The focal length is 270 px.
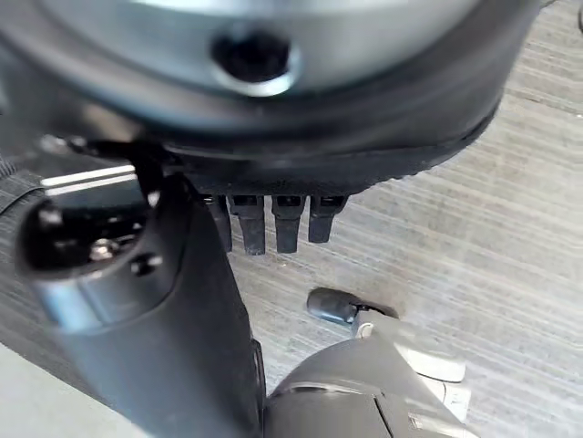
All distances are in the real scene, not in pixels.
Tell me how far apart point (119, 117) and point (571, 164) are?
0.80 meters

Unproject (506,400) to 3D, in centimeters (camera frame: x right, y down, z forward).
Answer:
(45.7, 36.4, 57.8)

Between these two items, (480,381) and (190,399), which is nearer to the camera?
(190,399)

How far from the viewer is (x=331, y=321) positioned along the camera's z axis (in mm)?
621

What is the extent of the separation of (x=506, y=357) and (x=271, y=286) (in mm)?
530

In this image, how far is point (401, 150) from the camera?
6.3 cm

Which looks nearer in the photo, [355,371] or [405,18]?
[405,18]

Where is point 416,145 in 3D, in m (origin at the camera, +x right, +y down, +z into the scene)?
(0.029, -0.019, 0.064)

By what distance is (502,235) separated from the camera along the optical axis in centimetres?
58.2

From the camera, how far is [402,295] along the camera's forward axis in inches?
24.37

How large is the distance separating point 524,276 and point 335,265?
0.39 m

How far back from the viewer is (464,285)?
0.59 metres

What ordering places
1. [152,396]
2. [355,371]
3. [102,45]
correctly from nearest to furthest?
[102,45]
[152,396]
[355,371]

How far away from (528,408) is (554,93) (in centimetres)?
66.3

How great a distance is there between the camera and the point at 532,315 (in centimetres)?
56.8

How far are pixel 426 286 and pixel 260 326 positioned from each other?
0.41 meters

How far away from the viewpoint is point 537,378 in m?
0.56

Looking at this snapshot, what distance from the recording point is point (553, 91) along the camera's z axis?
57.0 centimetres

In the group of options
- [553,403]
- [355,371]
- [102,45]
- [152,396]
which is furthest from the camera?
[553,403]

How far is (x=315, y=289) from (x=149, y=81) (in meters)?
0.64

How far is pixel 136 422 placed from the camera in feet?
0.22

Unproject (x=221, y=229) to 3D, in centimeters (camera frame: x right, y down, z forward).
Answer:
(-3.3, 0.1, 13.3)

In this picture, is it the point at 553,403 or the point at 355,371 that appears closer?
the point at 355,371
